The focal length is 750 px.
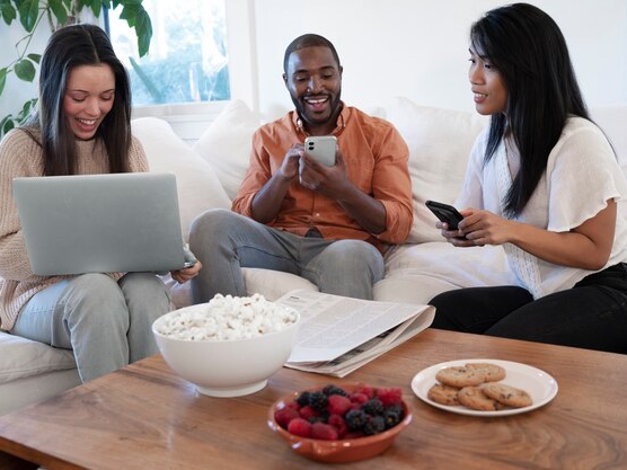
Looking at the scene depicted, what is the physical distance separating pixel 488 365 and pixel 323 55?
1.31 m

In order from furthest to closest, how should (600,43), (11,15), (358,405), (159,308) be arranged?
(11,15), (600,43), (159,308), (358,405)

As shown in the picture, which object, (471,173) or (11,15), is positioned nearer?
(471,173)

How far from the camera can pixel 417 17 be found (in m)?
2.53

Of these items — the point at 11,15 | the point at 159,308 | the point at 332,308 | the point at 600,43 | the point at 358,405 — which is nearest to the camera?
the point at 358,405

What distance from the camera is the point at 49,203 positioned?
1.40m

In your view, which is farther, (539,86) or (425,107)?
(425,107)

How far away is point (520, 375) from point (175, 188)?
72 centimetres

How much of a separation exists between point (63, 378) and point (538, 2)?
174cm

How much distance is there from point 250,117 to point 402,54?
0.56m

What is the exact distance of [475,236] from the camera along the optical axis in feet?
4.82

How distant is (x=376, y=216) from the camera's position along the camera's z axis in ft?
6.48

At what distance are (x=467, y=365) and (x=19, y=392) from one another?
1007mm

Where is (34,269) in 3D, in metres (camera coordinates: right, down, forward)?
(-0.55, 0.07, 1.47)

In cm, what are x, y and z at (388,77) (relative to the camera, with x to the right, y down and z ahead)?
(26, -55, 262)

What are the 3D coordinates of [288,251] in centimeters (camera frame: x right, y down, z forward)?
(-7, 5, 201)

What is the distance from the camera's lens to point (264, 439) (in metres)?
0.92

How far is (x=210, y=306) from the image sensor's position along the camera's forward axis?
1.09 metres

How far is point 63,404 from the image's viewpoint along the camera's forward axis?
1079 mm

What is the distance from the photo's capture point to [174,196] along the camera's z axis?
1.41 m

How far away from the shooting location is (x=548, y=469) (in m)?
0.82

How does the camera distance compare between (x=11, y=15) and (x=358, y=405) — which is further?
(x=11, y=15)

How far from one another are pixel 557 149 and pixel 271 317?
798 millimetres
